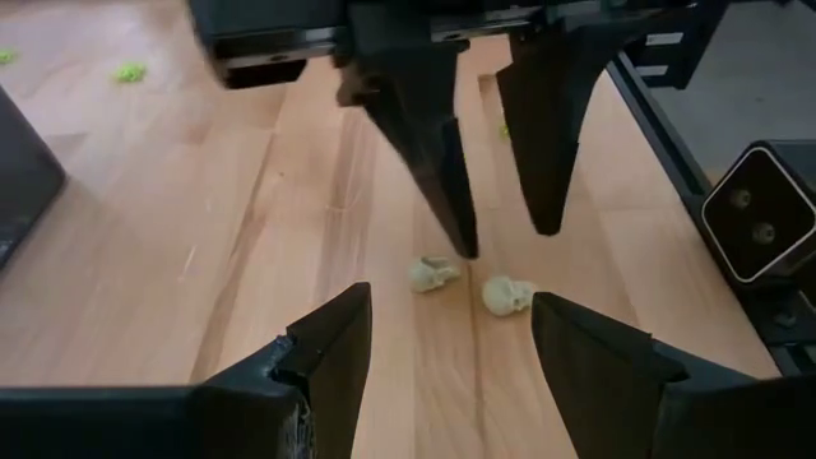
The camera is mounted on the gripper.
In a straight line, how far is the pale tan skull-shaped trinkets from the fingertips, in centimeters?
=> 8.4 cm
